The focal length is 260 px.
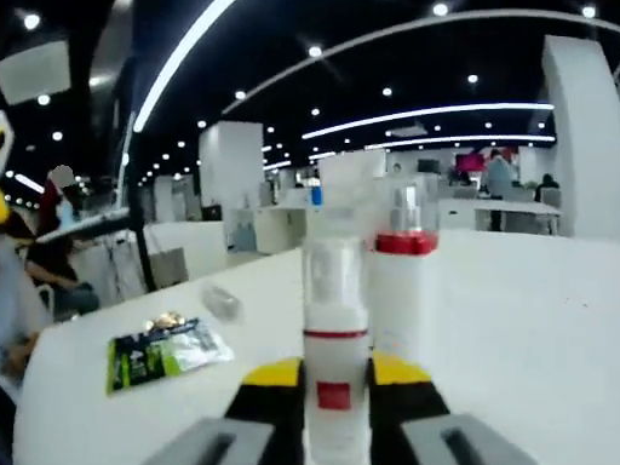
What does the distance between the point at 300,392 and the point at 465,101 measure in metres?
5.15

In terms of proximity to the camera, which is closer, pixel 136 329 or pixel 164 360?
pixel 164 360

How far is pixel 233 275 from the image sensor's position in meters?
0.55

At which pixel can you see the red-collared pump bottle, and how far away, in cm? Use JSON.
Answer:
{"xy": [405, 279], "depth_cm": 14.0}

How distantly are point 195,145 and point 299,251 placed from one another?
5402mm

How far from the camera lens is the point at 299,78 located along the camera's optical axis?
349.1 cm

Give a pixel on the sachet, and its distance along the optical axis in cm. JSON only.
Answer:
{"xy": [166, 350], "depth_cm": 24.7}

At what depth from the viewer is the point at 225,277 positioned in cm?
53.7

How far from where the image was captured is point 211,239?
2.01m

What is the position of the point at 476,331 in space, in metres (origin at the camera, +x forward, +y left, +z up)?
(0.224, -0.185, -0.110)

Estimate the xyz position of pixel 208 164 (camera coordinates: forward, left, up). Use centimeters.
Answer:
(457.1, 199.1, 134.3)

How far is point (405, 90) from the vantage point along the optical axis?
12.268ft

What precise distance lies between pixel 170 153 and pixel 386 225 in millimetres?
6098

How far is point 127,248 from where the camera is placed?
4.596 feet

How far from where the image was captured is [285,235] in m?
4.02

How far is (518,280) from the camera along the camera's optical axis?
32.4 cm

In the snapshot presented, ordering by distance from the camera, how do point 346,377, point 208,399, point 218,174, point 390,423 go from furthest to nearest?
1. point 218,174
2. point 208,399
3. point 346,377
4. point 390,423

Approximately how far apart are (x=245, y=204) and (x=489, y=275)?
4681 millimetres

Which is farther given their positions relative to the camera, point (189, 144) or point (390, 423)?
point (189, 144)

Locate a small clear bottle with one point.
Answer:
[336, 351]
